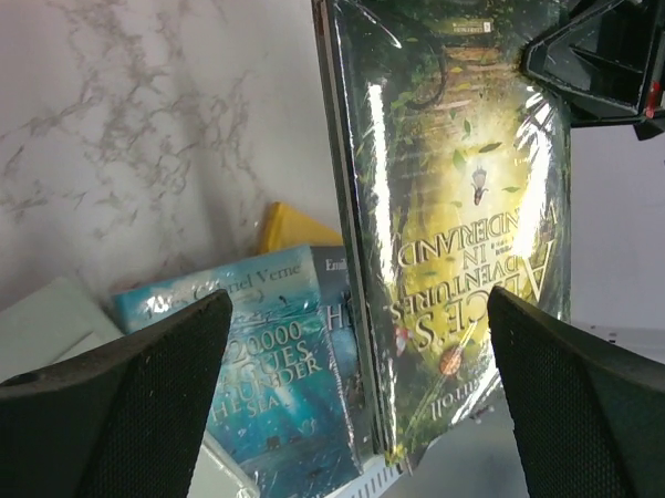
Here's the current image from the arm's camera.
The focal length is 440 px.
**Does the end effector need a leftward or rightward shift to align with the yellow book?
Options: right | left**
left

